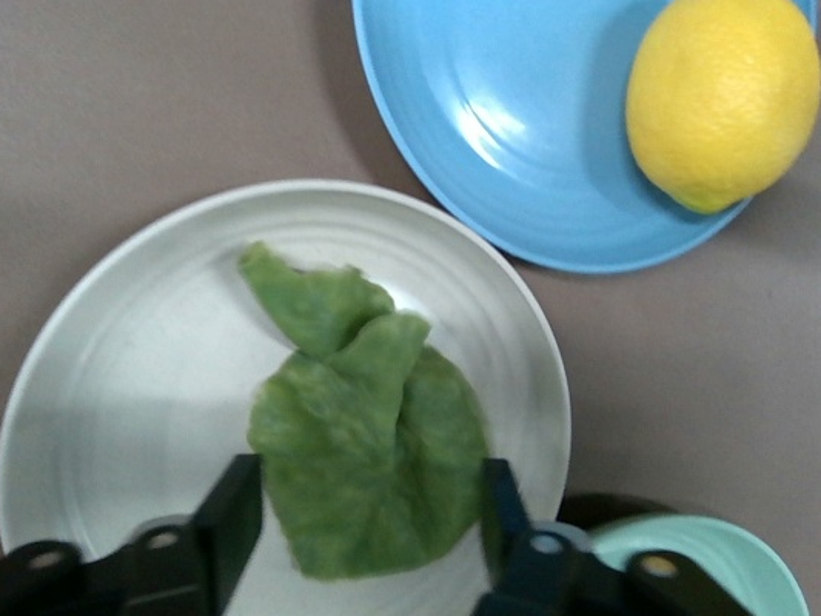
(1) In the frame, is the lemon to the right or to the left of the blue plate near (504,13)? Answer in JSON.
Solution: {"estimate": "right"}
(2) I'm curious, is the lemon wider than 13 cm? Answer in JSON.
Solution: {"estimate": false}
